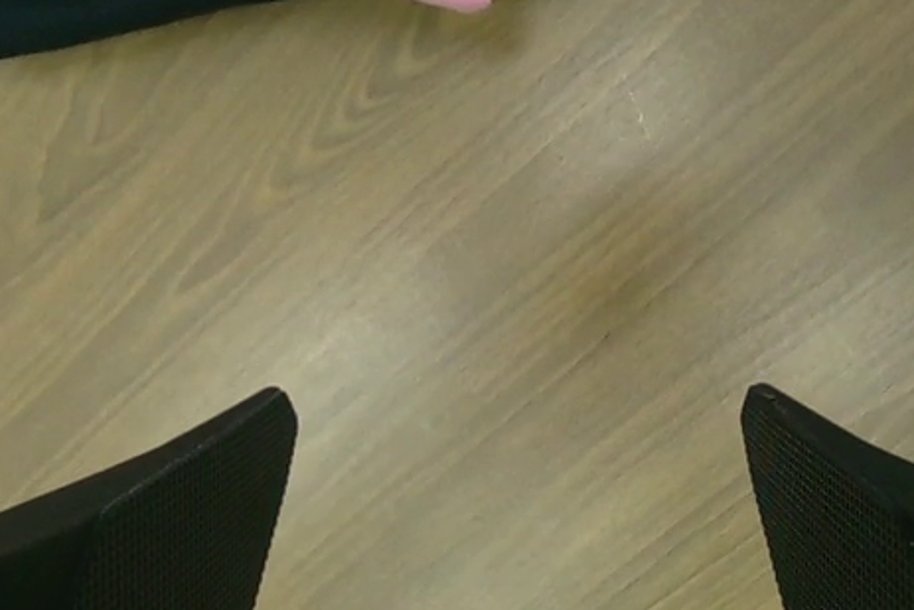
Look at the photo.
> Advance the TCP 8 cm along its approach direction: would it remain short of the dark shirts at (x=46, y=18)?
yes
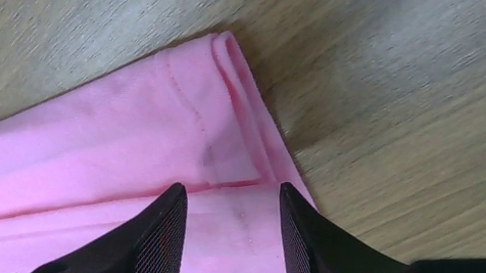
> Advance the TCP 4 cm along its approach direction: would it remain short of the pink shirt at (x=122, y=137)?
no
